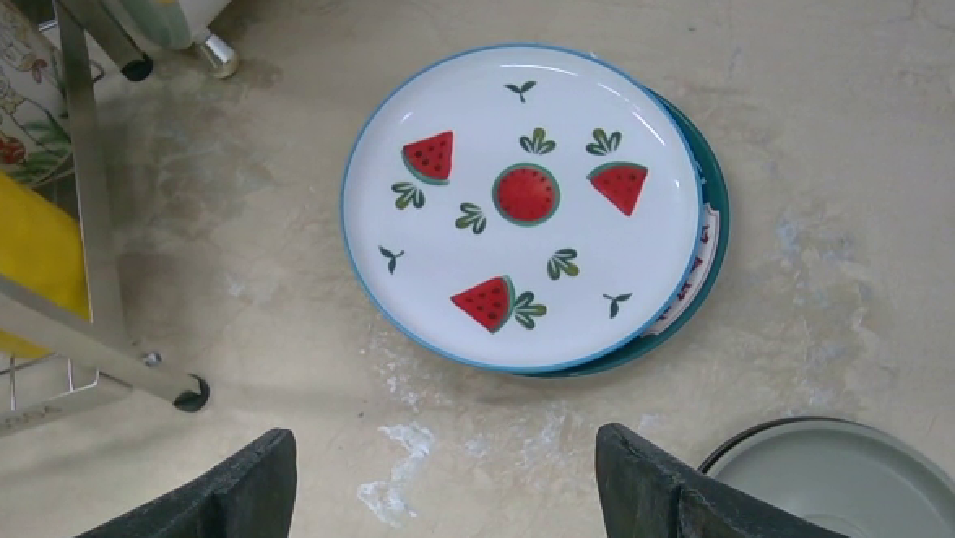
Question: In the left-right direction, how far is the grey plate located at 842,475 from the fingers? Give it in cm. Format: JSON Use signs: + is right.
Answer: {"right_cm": 20.1}

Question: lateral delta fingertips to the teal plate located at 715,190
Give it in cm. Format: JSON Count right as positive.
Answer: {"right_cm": 15.4}

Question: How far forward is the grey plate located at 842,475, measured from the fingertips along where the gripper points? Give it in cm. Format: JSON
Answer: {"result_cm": 7.5}

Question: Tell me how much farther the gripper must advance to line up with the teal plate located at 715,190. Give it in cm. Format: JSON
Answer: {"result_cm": 22.2}

